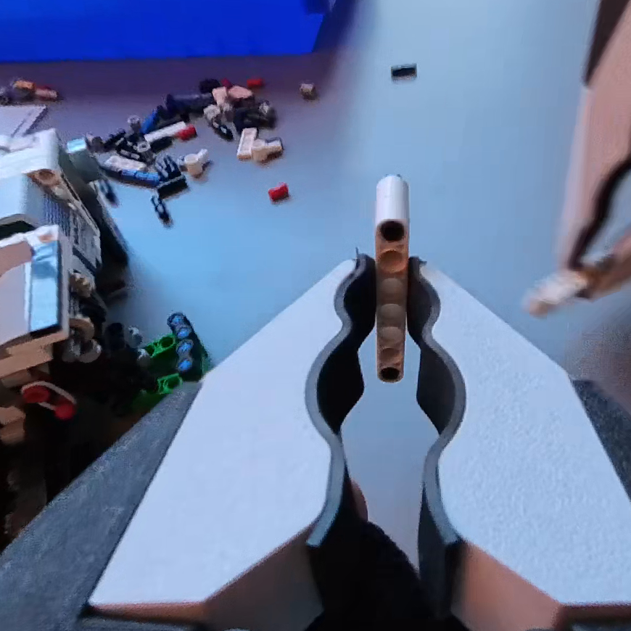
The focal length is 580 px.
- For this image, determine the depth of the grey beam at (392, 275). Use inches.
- The range from the camera to the grey beam at (392, 275) is 5.0 in.
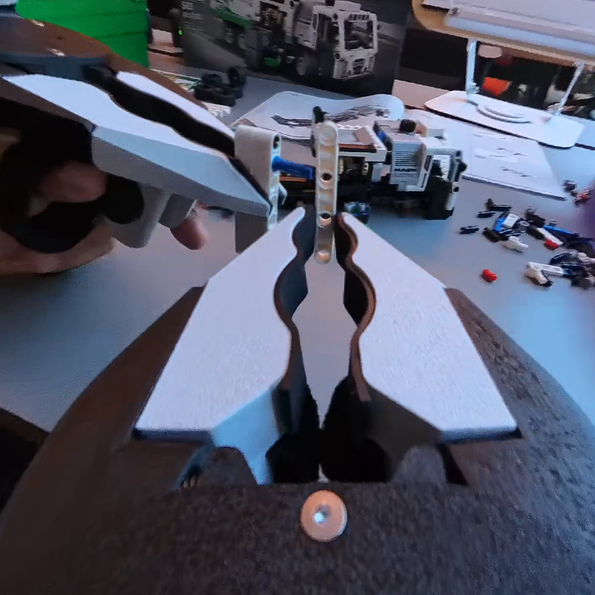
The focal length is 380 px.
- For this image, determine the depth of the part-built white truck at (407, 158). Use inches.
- The range from the camera to the part-built white truck at (407, 158) is 11.1 in.
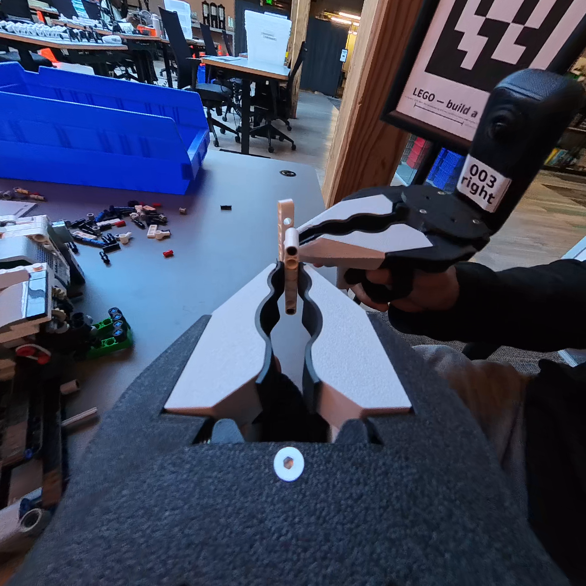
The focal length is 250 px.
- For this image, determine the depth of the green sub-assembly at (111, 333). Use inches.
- The range from the camera to the green sub-assembly at (111, 333) is 7.7 in.
